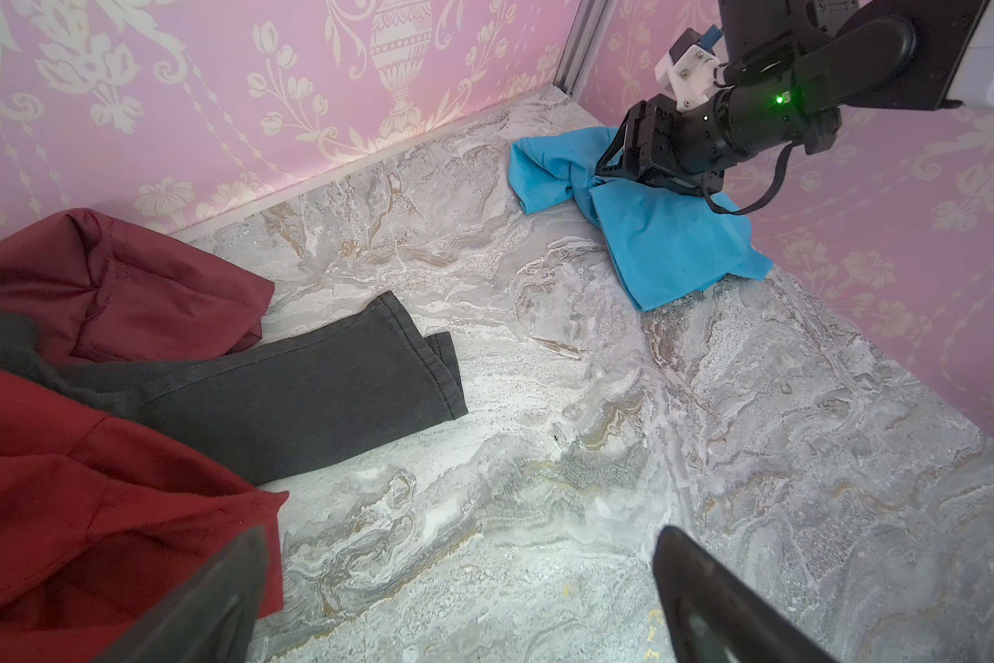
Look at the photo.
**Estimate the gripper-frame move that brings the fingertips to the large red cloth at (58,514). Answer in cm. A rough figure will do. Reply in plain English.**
The hand-frame displacement from the fingertips to the large red cloth at (58,514) is 20 centimeters left, 8 centimeters down and 8 centimeters forward.

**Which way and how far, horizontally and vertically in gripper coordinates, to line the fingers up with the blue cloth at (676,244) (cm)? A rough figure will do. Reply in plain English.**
The in-plane displacement from the gripper axis to the blue cloth at (676,244) amounts to 24 centimeters right and 4 centimeters down.

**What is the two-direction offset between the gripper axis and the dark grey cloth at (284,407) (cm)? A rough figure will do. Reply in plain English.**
The in-plane displacement from the gripper axis to the dark grey cloth at (284,407) amounts to 14 centimeters left and 11 centimeters down.

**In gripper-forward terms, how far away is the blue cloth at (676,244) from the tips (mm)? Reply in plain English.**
For the fingertips to be even with the blue cloth at (676,244), the arm must advance 356 millimeters.

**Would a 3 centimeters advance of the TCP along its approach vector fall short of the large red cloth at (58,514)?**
yes

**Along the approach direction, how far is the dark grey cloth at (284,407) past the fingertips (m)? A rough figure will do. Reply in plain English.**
Depth-wise, along the approach, the dark grey cloth at (284,407) lies in front of the fingers by 0.19 meters.

